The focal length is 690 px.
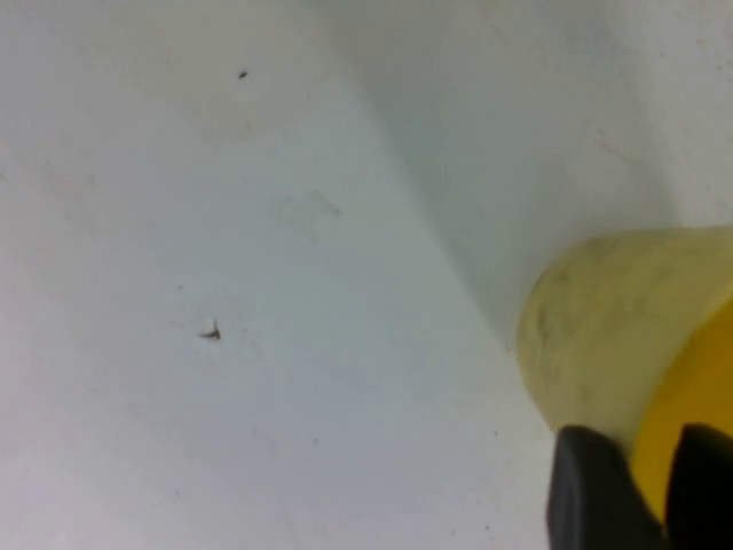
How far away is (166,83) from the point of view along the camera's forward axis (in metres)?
0.212

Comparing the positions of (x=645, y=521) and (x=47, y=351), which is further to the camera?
(x=47, y=351)

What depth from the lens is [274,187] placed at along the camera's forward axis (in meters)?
0.212

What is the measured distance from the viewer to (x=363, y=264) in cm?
21.2

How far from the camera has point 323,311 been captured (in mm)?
214

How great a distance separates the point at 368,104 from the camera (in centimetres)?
20.9

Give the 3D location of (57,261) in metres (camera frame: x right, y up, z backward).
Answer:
(-0.095, 0.009, -0.217)

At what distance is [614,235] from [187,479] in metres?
0.149

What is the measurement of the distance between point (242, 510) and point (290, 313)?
64 mm

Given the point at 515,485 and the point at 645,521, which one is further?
the point at 515,485

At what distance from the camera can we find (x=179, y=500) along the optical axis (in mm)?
219

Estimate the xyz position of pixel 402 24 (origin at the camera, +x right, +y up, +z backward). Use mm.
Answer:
(11, 79, -207)

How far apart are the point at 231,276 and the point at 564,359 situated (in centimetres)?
10.3

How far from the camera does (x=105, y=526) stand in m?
0.221

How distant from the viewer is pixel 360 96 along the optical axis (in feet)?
0.686

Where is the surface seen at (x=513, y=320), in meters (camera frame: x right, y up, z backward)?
(0.045, -0.009, -0.211)

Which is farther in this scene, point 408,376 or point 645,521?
point 408,376

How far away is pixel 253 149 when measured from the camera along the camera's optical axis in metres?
0.212

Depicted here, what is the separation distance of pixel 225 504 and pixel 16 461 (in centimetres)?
6.7

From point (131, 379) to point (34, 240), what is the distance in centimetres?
5.2

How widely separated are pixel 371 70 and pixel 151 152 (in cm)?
7.1
